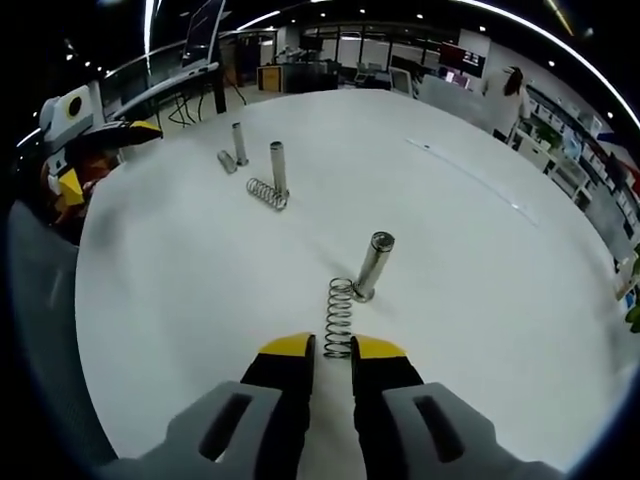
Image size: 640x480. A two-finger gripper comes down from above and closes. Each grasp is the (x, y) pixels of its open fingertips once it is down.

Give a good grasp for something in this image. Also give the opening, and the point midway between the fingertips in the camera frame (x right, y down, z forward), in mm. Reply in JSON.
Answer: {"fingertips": [[330, 274], [406, 269]], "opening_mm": 49, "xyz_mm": [25, 17, 126]}

